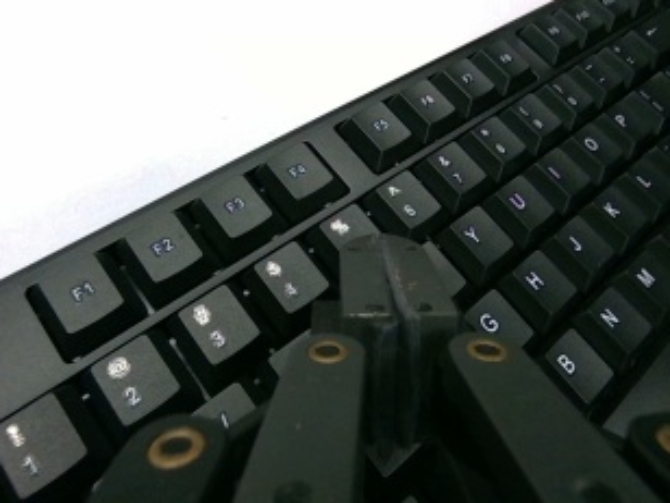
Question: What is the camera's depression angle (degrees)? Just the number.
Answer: 61

